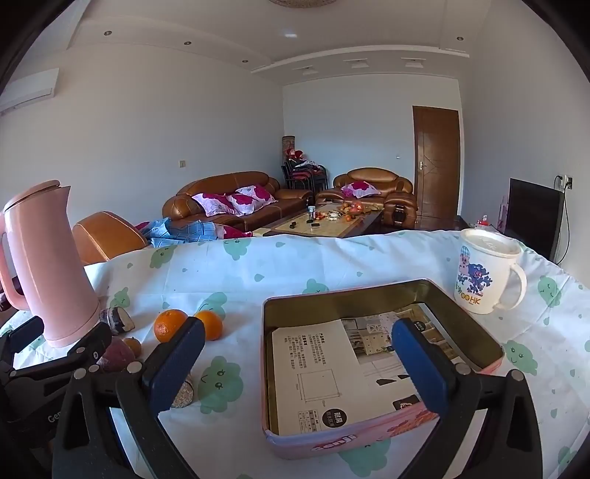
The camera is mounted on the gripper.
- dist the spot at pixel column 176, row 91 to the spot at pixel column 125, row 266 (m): 3.0
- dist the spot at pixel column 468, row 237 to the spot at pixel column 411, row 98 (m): 4.4
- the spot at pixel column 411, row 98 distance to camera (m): 3.1
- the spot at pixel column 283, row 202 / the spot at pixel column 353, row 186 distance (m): 1.2
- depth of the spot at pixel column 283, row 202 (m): 3.1
